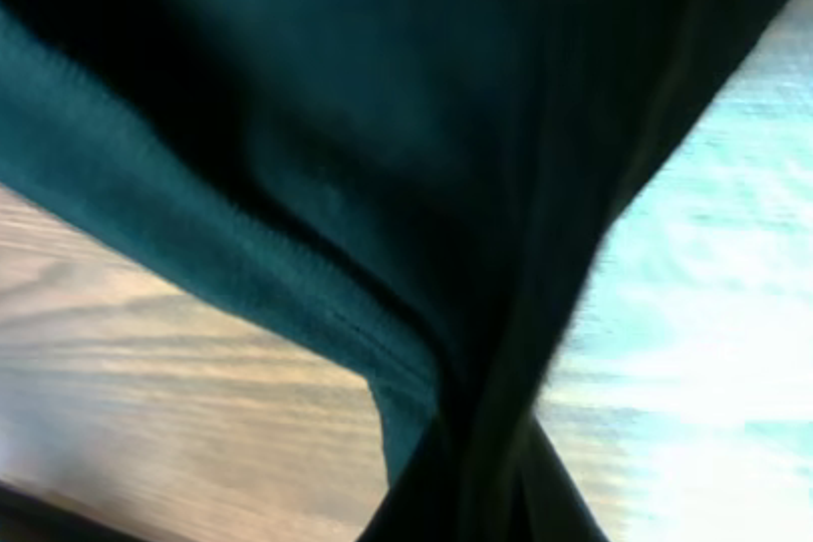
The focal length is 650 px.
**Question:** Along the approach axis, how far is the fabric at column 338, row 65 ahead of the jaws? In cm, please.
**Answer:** 6.5 centimetres.

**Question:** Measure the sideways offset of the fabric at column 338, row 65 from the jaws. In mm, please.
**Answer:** 31 millimetres left.

